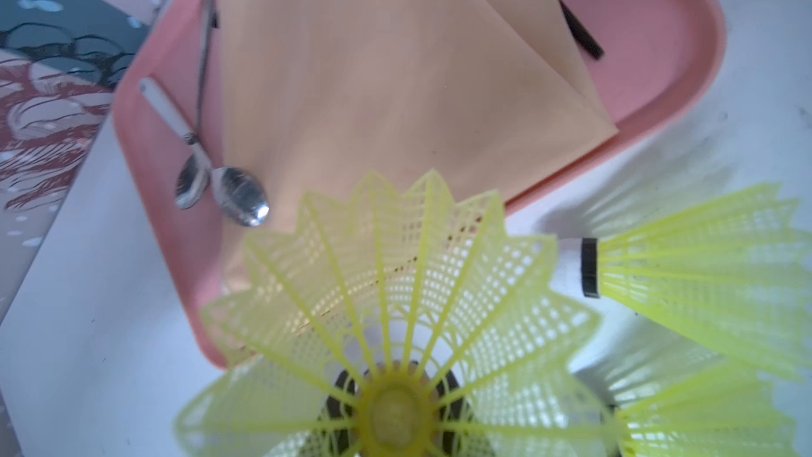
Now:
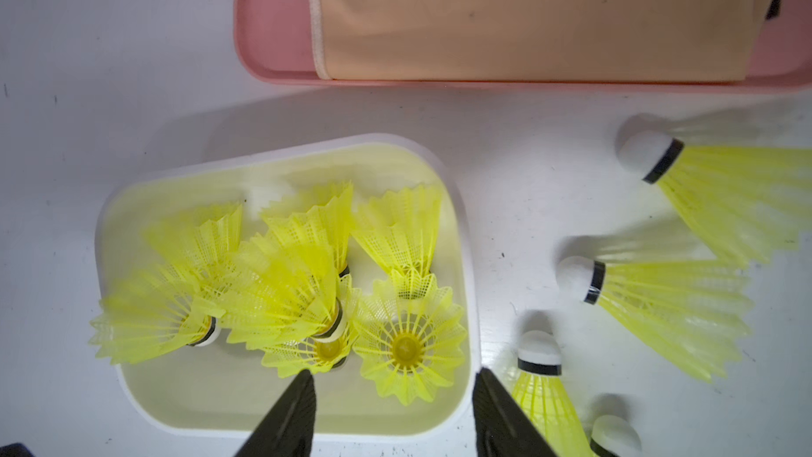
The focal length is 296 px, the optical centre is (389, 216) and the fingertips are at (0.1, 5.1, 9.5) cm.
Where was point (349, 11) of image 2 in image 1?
[252, 285]
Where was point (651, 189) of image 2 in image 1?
[602, 300]
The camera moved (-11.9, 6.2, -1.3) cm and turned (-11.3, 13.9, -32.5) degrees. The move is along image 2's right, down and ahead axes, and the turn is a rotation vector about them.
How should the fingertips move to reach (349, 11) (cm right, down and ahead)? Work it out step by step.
Same point in image 1: (252, 285)
Lens distortion: small
Corrected for the turn = (252, 285) rotated by (11.3, -13.9, 32.5) degrees = (153, 115)
Disparity in x = 153 - 349 = -196 px
Pixels from centre = 153 - 389 = -236 px
Depth = (focal length * move right - pixels from centre * move ahead) / disparity = (296 * (-11.9) - (-236) * (-1.3)) / (-196) = (-3522.4 - 306.8) / (-196) = -3829.2 / (-196) = 19.5 cm
Right of the camera: about -2.6 cm
Down from the camera: about -12.6 cm
Offset = (right, down, depth) - fingertips = (-2.6, -12.6, 19.5) - (0.1, 5.1, 9.5) = (-2.7, -17.7, 10.0) cm
Between the fingers? no
